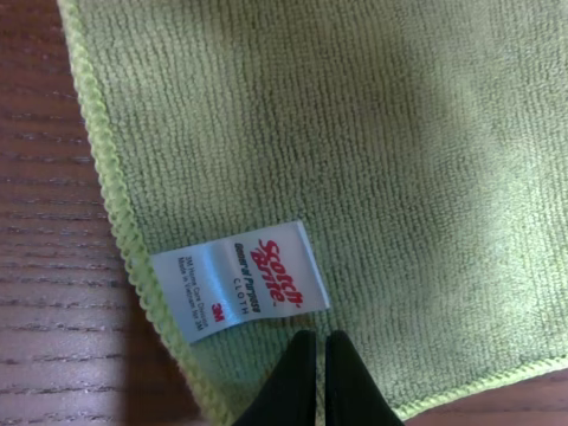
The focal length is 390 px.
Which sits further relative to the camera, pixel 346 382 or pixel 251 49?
pixel 251 49

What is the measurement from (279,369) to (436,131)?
7.2 cm

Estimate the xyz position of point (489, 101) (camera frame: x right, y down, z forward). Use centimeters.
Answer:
(5.8, -3.2, 10.3)

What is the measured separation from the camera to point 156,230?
0.302 feet

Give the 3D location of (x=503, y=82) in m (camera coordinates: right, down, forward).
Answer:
(0.062, -0.037, 0.103)

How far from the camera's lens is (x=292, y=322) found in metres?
0.096

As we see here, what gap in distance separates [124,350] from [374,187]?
73 millimetres

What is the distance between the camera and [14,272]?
0.090m

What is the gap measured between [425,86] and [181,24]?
63mm

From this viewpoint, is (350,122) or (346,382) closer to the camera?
(346,382)

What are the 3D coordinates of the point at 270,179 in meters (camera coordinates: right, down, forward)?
(-0.003, -0.008, 0.095)

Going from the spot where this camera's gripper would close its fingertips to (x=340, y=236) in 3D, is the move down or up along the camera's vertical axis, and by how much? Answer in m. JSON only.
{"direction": "up", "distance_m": 0.028}

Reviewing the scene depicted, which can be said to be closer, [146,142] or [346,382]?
[346,382]

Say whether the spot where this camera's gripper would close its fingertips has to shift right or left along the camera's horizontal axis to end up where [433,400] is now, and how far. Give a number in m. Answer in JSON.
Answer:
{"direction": "right", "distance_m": 0.034}

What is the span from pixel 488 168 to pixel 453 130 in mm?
15

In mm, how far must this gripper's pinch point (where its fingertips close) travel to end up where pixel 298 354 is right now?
18

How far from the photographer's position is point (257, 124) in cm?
9.5

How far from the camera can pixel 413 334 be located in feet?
0.332

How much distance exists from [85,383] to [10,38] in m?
0.079

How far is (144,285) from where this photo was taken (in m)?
0.091

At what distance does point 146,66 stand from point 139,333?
6.2cm

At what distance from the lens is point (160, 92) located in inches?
3.58

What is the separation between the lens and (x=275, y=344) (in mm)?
96

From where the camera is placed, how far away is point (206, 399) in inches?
3.66

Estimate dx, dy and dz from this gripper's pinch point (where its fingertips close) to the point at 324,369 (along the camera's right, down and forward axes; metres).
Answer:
(0.003, 0.006, 0.001)
